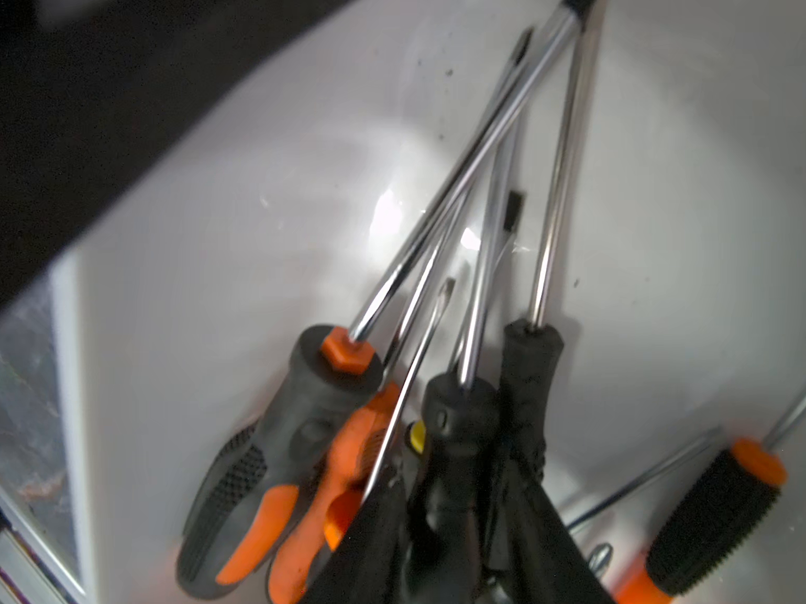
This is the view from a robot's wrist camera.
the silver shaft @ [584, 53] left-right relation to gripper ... right
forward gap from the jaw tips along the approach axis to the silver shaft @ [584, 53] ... 2.9 cm
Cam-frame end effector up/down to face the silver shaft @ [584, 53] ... up
